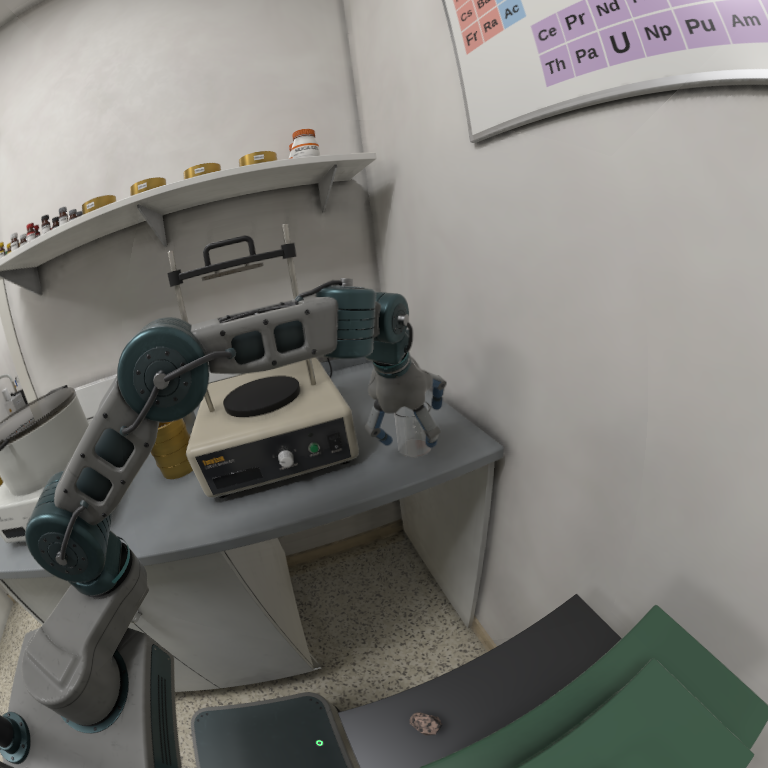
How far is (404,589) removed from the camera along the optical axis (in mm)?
1244

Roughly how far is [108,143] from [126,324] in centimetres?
61.2

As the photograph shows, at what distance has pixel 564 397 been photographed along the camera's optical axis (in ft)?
1.548

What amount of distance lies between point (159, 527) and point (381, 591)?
3.435 feet

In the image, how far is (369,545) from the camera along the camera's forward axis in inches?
58.92

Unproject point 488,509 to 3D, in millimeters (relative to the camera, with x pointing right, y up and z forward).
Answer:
(253, -303, 749)

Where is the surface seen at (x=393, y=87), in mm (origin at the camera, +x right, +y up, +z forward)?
(24, 761, 628)

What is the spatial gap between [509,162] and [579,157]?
139mm

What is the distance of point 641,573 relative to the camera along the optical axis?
346mm

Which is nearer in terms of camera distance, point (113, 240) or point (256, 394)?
point (256, 394)

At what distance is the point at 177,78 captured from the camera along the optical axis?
1.974 ft

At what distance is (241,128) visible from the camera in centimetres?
76.2

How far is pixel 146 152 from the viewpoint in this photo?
2.209ft

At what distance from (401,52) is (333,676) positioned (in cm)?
191.4

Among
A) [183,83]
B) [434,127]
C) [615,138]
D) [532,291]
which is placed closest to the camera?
[615,138]

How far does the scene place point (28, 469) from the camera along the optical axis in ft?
1.286

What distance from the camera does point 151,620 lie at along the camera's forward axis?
523 millimetres

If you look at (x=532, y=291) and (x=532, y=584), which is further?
(x=532, y=584)

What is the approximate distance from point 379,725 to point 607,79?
823 mm

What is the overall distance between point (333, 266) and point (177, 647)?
4.048ft

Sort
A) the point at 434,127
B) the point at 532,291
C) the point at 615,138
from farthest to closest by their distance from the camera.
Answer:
the point at 434,127 → the point at 532,291 → the point at 615,138

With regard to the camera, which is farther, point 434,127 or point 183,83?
point 183,83

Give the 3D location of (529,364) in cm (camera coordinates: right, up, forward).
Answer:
(24.7, 3.3, 53.4)
